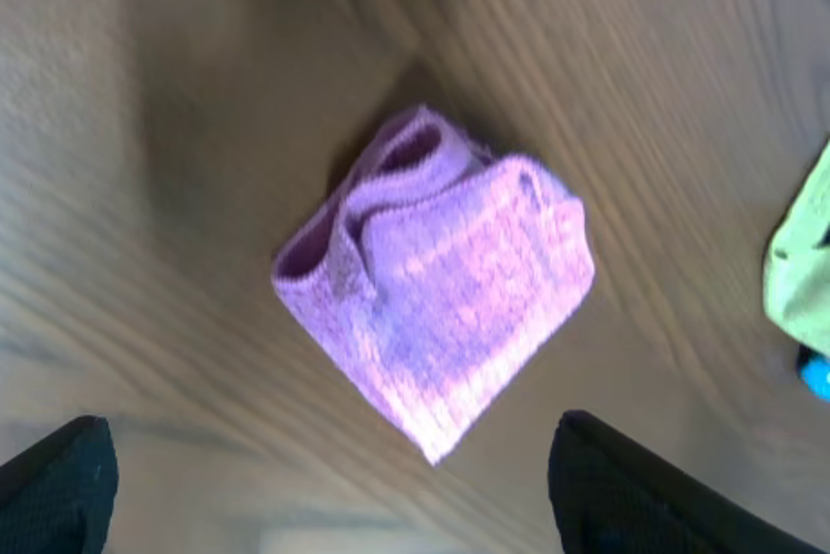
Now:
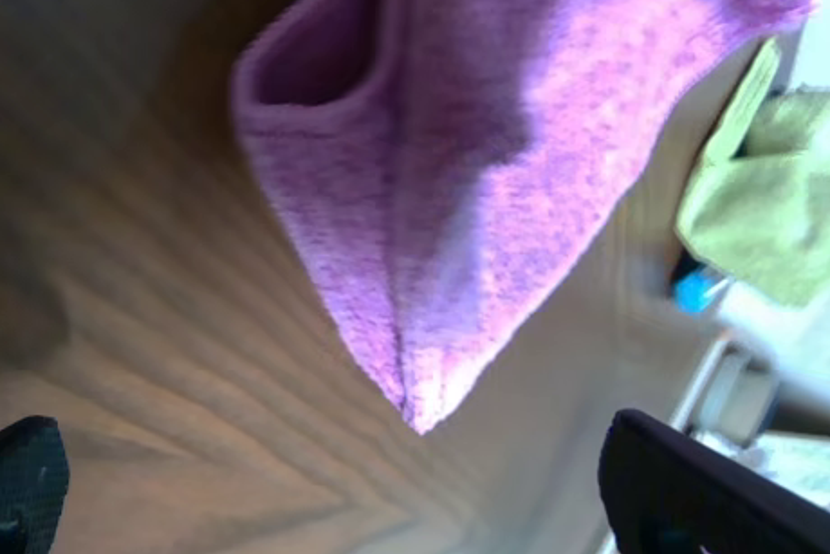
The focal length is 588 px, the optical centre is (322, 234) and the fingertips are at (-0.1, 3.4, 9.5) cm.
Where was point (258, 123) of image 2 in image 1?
[280, 288]
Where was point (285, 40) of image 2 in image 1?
[298, 245]
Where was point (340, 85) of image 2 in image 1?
[306, 271]
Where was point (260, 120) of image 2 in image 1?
[279, 287]
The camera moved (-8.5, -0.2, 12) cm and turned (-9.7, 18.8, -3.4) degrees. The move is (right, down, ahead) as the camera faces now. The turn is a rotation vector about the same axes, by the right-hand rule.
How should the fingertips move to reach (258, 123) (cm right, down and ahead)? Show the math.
Match in image 1: (280, 288)
Lens distortion: small
With the camera's turn undone = (280, 288) rotated by (9.7, -18.8, 3.4) degrees = (73, 179)
Disparity in x = 73 - 258 = -185 px
Pixels from centre = 73 - 322 = -249 px
Depth = (focal length * move right - pixels from centre * move ahead) / disparity = (588 * (-8.5) - (-249) * 12) / (-185) = (-4998 - (-2988)) / (-185) = -2010 / (-185) = 10.9 cm
Right of the camera = (x - centre x) * depth / focal length = (258 - 322) * 10.9 / 588 = -1.2 cm
Down from the camera = (y - centre y) * depth / focal length = (123 - 234) * 10.9 / 588 = -2.1 cm
From the fingertips = (right, down, depth) - fingertips = (-1.2, -2.1, 10.9) - (-0.1, 3.4, 9.5) = (-1.1, -5.5, 1.4) cm
Between the fingers? no
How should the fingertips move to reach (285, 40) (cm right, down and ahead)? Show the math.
Match in image 1: (298, 245)
Lens distortion: small
With the camera's turn undone = (298, 245) rotated by (9.7, -18.8, 3.4) degrees = (95, 133)
Disparity in x = 95 - 285 = -190 px
Pixels from centre = 95 - 322 = -227 px
Depth = (focal length * move right - pixels from centre * move ahead) / disparity = (588 * (-8.5) - (-227) * 12) / (-190) = (-4998 - (-2724)) / (-190) = -2274 / (-190) = 12.0 cm
Right of the camera = (x - centre x) * depth / focal length = (285 - 322) * 12.0 / 588 = -0.8 cm
Down from the camera = (y - centre y) * depth / focal length = (40 - 234) * 12.0 / 588 = -4.0 cm
From the fingertips = (right, down, depth) - fingertips = (-0.8, -4.0, 12.0) - (-0.1, 3.4, 9.5) = (-0.7, -7.4, 2.5) cm
Between the fingers? no
